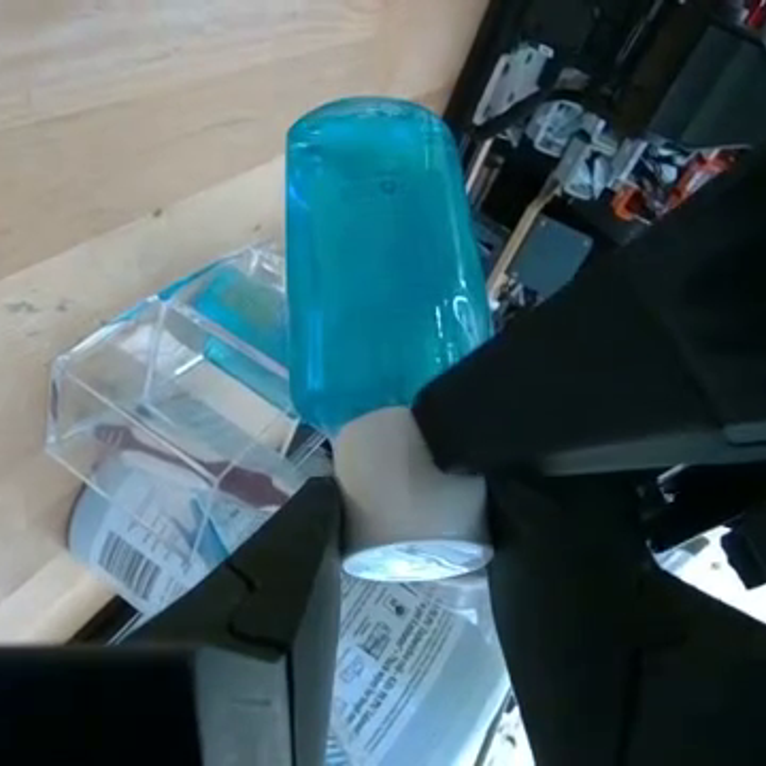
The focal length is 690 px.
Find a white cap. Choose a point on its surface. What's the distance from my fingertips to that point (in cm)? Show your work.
Where the fingertips would meet: at (411, 504), depth ≈ 10.9 cm
White cap: at (418, 541), depth ≈ 9.3 cm
Ahead = object depth - fingertip depth = 9.3 - 10.9 = -1.6 cm
Right of the fingertips ≈ -0.1 cm
Down from the fingertips ≈ 0.2 cm
Total distance = sqrt(ahead^2 + right^2 + down^2) = sqrt((-1.6)^2 + (-0.1)^2 + 0.2^2) = 1.6 cm
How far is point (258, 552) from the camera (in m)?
0.078
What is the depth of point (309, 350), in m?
0.113
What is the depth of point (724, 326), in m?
0.096
